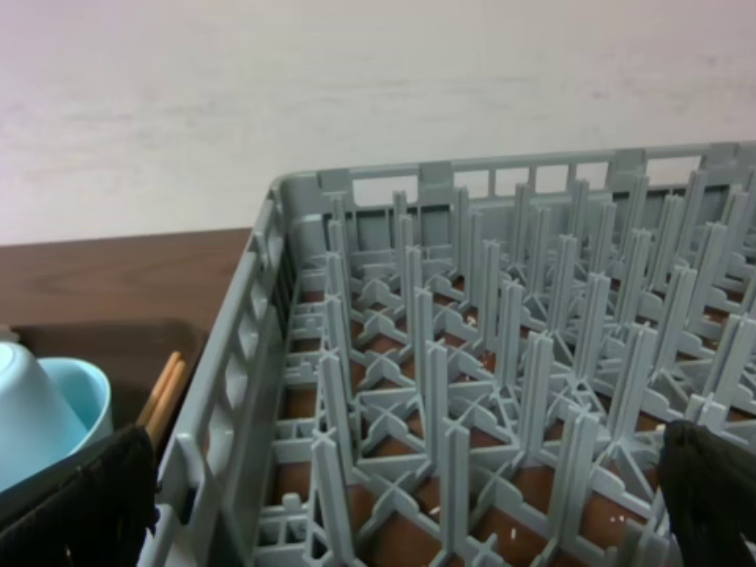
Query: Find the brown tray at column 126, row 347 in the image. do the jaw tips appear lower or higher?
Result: In the image, the jaw tips appear lower than the brown tray at column 126, row 347.
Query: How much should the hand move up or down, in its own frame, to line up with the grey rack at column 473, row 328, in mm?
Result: Go 126mm down.
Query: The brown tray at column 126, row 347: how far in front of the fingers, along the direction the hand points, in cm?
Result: About 27.9cm, forward only.
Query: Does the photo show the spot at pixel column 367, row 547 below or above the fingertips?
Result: In the photo, the spot at pixel column 367, row 547 is below the fingertips.
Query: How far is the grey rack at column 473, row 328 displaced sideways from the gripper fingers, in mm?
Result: Roughly 57mm to the right.
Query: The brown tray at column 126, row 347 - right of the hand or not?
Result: No
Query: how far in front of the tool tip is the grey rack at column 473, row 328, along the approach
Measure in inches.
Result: Approx. 10.8in.
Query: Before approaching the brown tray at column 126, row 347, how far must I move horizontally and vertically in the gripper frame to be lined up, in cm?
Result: Move 22.1cm to the left and 14.8cm down.
